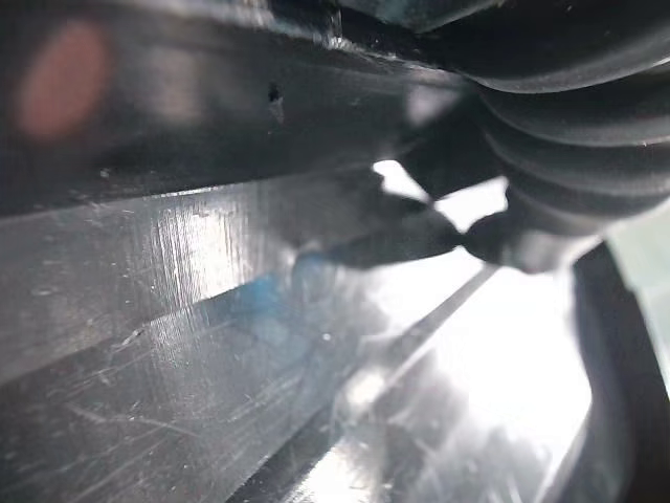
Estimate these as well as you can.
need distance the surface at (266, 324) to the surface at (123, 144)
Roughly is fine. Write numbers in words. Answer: Forty-three millimetres
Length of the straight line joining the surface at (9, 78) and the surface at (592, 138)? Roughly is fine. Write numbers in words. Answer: Eighty-seven millimetres
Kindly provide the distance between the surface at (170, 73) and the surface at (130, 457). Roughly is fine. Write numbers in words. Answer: Fifty-eight millimetres
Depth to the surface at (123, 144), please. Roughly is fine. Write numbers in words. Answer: Forty-five millimetres
